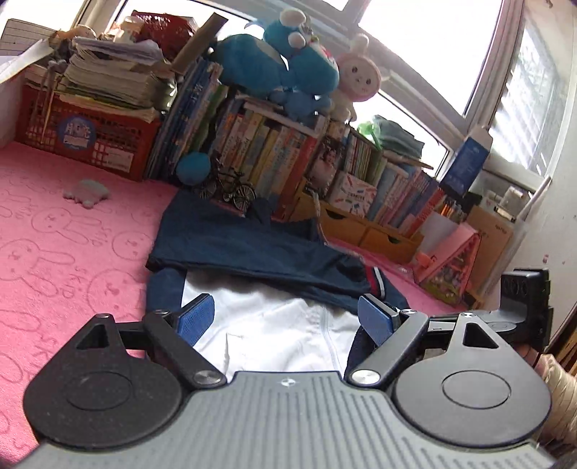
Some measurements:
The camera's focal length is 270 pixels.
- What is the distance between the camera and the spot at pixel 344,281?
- I'd estimate 48.7 centimeters.
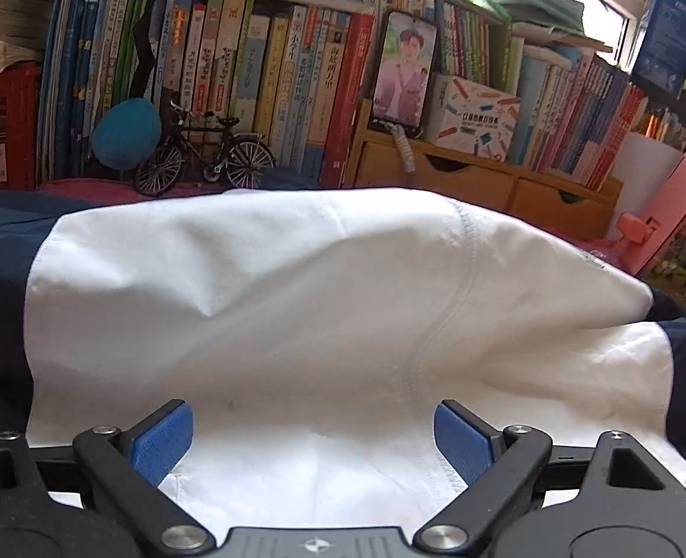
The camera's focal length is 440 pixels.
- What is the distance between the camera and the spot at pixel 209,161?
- I'd estimate 45.8 centimeters.
